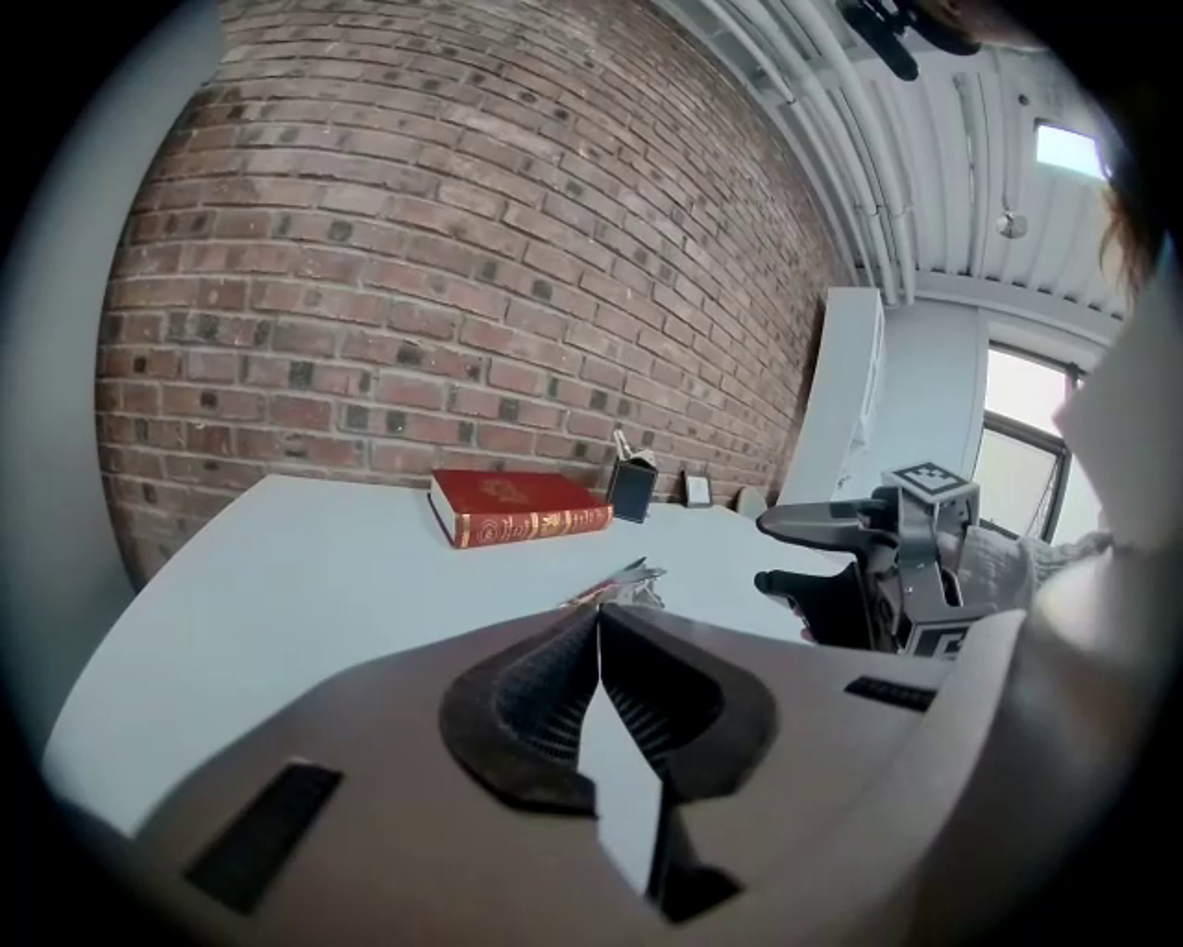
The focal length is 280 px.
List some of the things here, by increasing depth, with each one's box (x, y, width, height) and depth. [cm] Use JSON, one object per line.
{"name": "red hardcover book", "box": [431, 470, 181, 79], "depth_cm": 33.1}
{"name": "black pen holder", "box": [606, 457, 52, 66], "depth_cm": 54.8}
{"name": "small black picture frame", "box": [682, 472, 30, 37], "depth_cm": 83.1}

